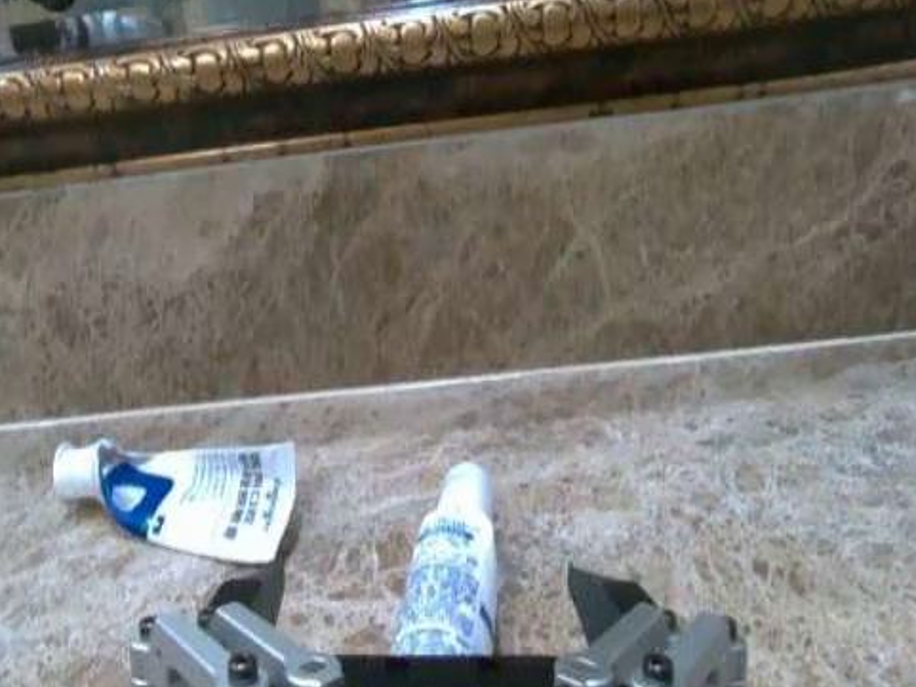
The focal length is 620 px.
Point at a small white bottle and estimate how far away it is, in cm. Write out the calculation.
Position in the image: (446, 575)
Edge pixels: (412, 556), (498, 561)
Apparent size = √((498 - 412)² + (561 - 556)²) = 86 px
Physical size ≈ 3.6 cm
Distance from the camera = focal length × physical size / apparent size = 620 × 3.6 / 86 = 26.0 cm
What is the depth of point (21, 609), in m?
0.309
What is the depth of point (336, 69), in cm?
34.9
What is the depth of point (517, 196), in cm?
38.2
